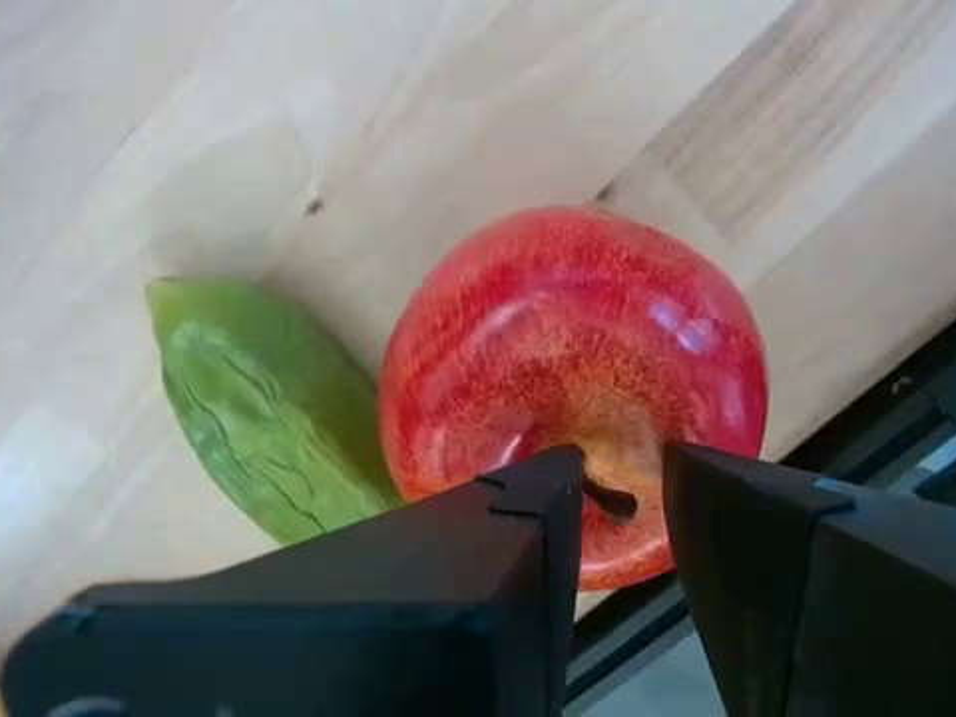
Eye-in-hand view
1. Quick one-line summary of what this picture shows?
A gripper's view of a fruit and a pointed vegetable-like item lying on a wooden surface.
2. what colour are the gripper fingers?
Black
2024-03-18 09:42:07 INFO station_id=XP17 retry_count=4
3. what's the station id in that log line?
XP17
4. Is the separation between the red apple at (570, 379) and the tool tip below 30 millimetres? Return JSON.
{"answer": true}
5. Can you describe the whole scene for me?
A shiny red apple with a dark stem sits on a light wooden surface, next to a green, wrinkled, pointed item. Two dark gripper fingers reach in from the bottom of the frame, partly covering the apple. A black-edged object runs along the lower right.
